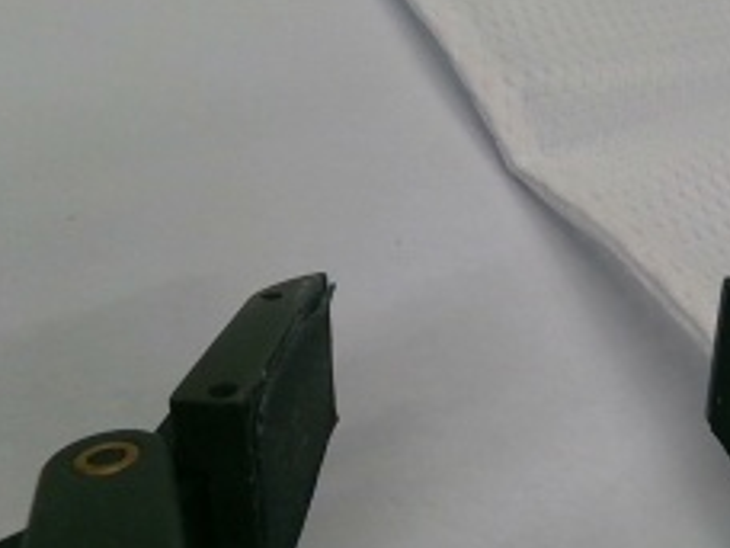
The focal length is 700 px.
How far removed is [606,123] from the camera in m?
0.199

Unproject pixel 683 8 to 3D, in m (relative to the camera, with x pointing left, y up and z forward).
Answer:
(-0.111, 0.093, 0.236)

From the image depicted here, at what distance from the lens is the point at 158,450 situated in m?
0.073

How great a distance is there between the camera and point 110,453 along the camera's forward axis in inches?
2.92

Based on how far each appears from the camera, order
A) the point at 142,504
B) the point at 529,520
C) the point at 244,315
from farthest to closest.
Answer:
1. the point at 529,520
2. the point at 244,315
3. the point at 142,504

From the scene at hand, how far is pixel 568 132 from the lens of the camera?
19.6cm

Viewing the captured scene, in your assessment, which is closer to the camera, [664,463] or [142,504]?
[142,504]

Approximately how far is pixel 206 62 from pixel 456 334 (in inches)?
3.75

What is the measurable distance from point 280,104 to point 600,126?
0.297ft

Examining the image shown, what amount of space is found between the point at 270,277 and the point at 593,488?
85mm

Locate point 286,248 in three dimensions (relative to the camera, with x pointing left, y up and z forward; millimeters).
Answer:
(17, 6, 163)

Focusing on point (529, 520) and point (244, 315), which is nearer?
point (244, 315)

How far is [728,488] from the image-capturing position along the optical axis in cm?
15.0

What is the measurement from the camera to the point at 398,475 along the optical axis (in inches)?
5.54

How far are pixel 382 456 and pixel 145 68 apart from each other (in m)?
0.112

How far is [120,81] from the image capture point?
0.590ft

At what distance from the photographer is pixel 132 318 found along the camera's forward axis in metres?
0.150

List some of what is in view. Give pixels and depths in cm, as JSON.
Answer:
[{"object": "pale table cover", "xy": [68, 158], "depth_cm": 16.7}]
